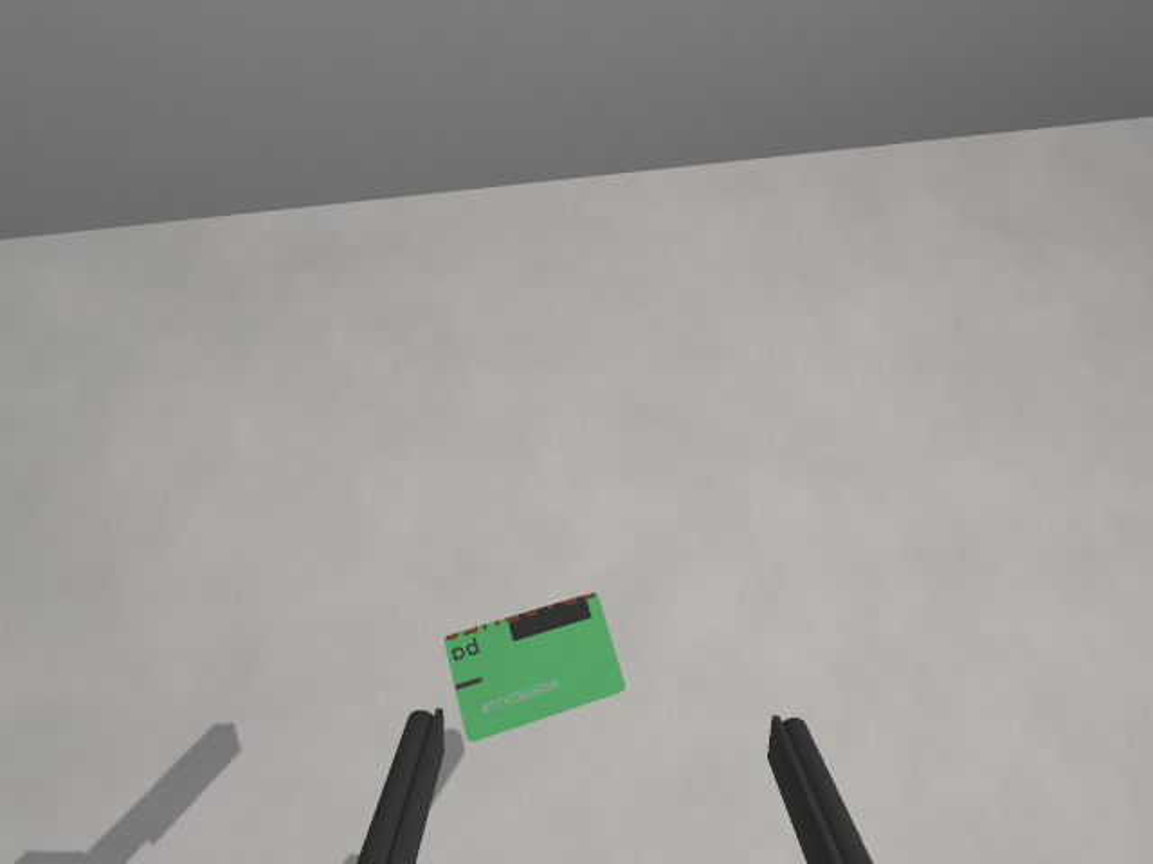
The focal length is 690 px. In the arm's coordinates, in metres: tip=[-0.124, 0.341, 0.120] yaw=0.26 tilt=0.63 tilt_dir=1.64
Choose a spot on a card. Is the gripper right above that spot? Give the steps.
Card: at (532, 666)
Spot straight below the gripper: (526, 702)
Offset right in the image ≈ 0.002 m
Offset up in the image ≈ 0.018 m
Image right, in the arm's axes = (cos(yaw), sin(yaw)) = (cos(0.26), sin(0.26)) = (0.966, 0.257)
Image up, in the arm's axes = (-sin(yaw), cos(yaw)) = (-0.257, 0.966)
Move = offset right × image right + offset up × image up = 0.002 × (0.966, 0.257) + 0.018 × (-0.257, 0.966) = (-0.003, 0.018) m
Target = tip + move = (-0.124, 0.341) + (-0.003, 0.018) = (-0.127, 0.359) m
Distance to move = √((-0.003)² + 0.018²) = 0.018 m
Lined up (within 0.02 m)? 0.018 < 0.02, so yes
